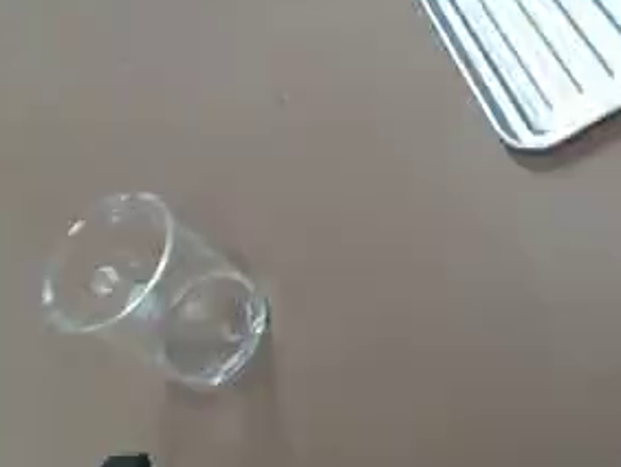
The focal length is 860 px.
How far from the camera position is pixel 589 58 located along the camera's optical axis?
0.477 metres

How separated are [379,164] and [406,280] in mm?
86

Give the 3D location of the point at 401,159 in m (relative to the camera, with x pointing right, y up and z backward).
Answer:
(0.056, 0.045, -0.515)

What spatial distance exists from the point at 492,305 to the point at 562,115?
11.9 centimetres

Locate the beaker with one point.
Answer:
(159, 291)

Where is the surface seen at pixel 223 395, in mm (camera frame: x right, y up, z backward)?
(-46, -89, -496)

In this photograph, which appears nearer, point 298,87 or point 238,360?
point 238,360

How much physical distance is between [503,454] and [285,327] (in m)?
0.152

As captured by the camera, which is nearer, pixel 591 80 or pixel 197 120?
pixel 591 80

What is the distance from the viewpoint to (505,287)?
1.435 ft

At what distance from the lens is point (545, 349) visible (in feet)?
1.343

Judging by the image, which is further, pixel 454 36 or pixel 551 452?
pixel 454 36

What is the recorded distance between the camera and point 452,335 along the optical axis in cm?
43.9

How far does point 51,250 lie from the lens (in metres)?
0.636

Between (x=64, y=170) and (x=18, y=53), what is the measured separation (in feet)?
0.608

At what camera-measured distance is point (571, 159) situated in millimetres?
454

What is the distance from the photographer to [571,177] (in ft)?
1.470

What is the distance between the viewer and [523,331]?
42.0cm
